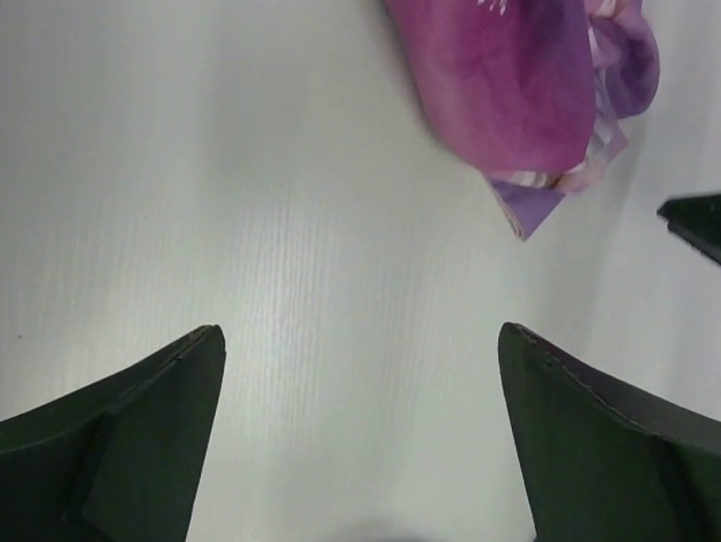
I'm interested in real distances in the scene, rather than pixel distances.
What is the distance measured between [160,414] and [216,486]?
23.5 centimetres

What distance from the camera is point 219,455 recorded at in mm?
306

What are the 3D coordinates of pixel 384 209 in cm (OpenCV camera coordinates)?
(1.5, -3.7, 31.8)

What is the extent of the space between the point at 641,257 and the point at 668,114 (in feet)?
0.400

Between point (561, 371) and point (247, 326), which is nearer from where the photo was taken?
point (561, 371)

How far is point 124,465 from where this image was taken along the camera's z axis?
8.8cm

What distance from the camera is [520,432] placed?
0.424ft

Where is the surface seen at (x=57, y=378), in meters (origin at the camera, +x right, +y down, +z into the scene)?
(-0.147, 0.052, 0.254)

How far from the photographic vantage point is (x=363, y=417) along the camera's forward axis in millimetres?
351

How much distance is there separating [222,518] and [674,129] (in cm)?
46.2

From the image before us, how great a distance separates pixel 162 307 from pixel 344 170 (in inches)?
4.83

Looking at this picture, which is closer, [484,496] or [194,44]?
[194,44]

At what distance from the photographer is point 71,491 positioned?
7.3 cm

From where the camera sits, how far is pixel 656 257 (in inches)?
18.83

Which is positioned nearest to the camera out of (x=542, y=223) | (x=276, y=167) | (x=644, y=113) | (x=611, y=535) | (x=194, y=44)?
(x=611, y=535)

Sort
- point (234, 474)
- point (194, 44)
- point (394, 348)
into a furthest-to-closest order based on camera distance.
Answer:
point (394, 348) > point (234, 474) > point (194, 44)

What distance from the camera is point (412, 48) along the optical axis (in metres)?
0.292

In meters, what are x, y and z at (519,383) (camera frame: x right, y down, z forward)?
(0.039, 0.028, 0.130)

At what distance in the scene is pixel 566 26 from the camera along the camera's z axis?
0.287 metres

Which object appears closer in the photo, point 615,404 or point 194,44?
point 615,404

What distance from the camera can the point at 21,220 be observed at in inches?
9.12

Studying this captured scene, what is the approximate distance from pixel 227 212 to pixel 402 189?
4.20 inches

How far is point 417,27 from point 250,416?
0.237m
